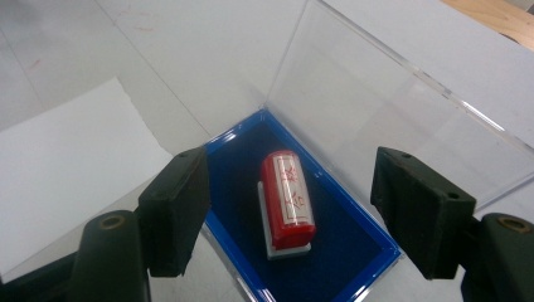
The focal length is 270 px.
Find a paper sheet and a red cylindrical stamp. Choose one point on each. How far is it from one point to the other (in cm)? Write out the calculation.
Paper sheet: at (82, 152), depth ≈ 20.5 cm
Red cylindrical stamp: at (290, 213), depth ≈ 13.3 cm
Difference across the image ≈ 15.3 cm
Depth difference = 20.5 − 13.3 = 7.2 cm
Distance = √(difference across the image² + depth difference²) = √(15.3² + 7.2²) = 16.9 cm
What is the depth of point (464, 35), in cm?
28.1
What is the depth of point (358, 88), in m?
0.241
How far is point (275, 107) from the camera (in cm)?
22.9
